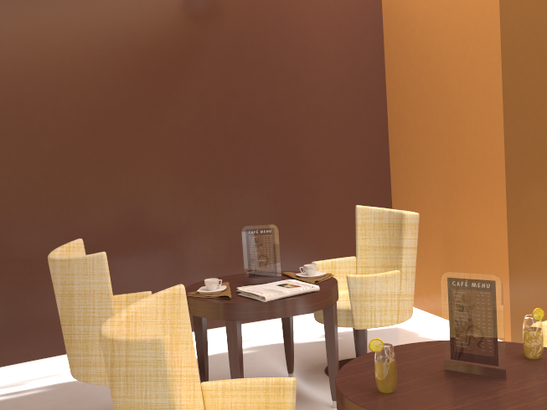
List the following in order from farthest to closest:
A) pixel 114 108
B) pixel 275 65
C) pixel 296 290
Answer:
pixel 275 65 > pixel 114 108 > pixel 296 290

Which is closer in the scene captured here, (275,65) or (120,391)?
(120,391)

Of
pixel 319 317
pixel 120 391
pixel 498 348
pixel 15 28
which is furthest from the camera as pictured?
pixel 15 28

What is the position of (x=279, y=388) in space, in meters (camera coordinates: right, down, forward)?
(0.02, 0.62, 2.50)

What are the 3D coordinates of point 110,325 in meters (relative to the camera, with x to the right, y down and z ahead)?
(-0.47, 0.35, 2.12)

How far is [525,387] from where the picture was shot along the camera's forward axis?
227 centimetres

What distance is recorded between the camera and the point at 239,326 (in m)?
3.82

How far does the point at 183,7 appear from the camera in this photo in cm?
541

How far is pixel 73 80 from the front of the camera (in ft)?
16.7

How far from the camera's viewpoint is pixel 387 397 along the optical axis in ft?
7.41

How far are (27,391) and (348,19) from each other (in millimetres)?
3623

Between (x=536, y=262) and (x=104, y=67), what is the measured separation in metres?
3.13

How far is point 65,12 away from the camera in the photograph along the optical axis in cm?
505

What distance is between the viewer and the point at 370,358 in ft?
8.76

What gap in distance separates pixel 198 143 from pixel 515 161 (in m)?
2.25

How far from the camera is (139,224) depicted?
17.6 ft

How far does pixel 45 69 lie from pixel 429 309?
3291mm

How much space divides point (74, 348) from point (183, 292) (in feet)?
4.63

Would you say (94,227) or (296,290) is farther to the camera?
(94,227)

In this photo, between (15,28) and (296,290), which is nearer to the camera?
(296,290)

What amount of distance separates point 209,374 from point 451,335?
2646 millimetres

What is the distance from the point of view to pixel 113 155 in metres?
5.25

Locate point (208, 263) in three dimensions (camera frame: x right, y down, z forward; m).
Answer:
(-0.49, 0.45, 5.59)
